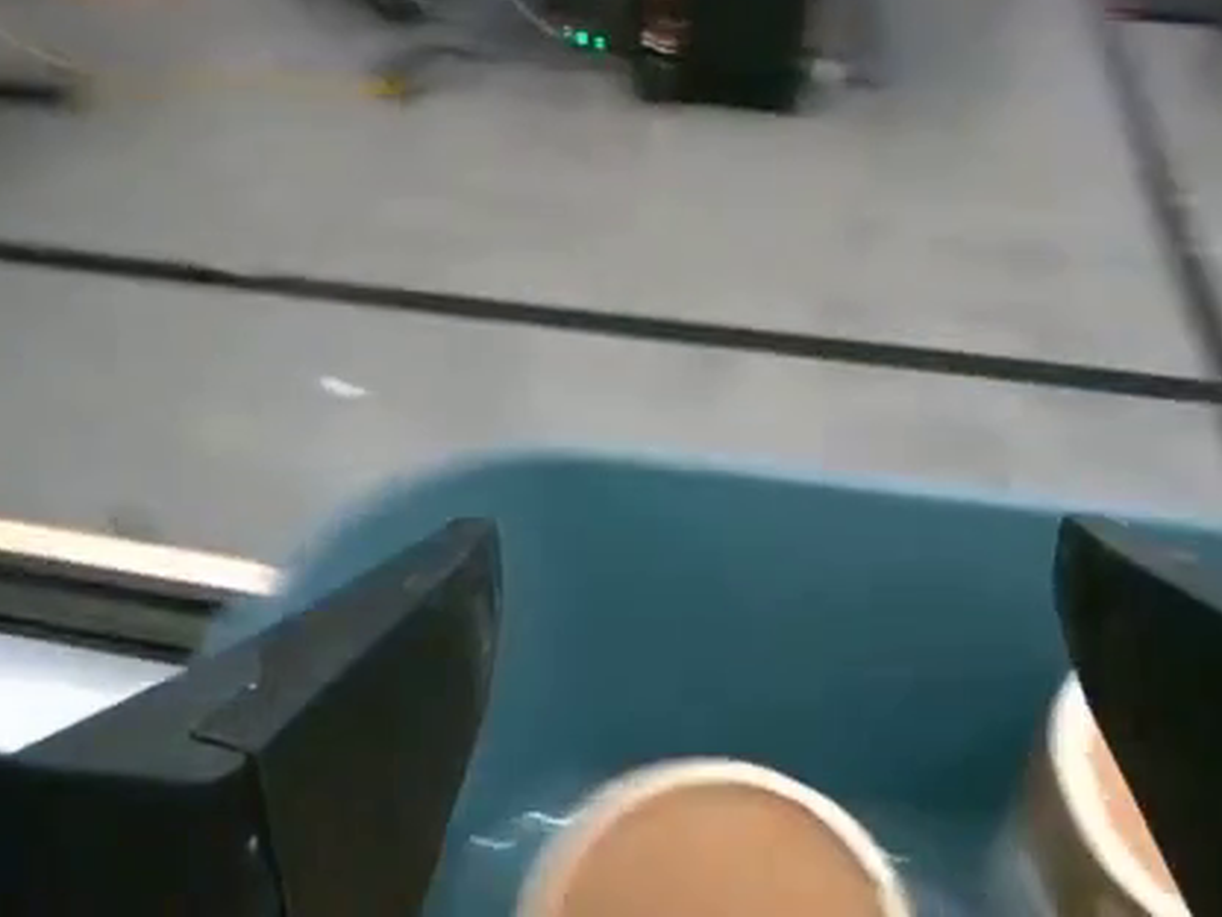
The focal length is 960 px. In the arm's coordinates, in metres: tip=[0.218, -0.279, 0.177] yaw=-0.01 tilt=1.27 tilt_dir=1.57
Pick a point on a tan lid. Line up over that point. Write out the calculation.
Tan lid: pixel (703, 833)
Where the gripper would land: (770, 856)
Error right in the image ≈ -0.010 m
Error up in the image ≈ 0.004 m
Image right, in the arm's axes = (cos(yaw), sin(yaw)) = (cos(-0.01), sin(-0.01)) = (1.000, -0.010)
Image up, in the arm's axes = (-sin(yaw), cos(yaw)) = (0.010, 1.000)
Move = error right × image right + error up × image up = -0.010 × (1.000, -0.010) + 0.004 × (0.010, 1.000) = (-0.010, 0.004) m
Goal = tip + move = (0.218, -0.279) + (-0.010, 0.004) = (0.208, -0.275) m
Length of the move = √((-0.010)² + 0.004²) = 0.011 m
Lined up before the move (within 0.02 m)? 0.011 < 0.02, so yes
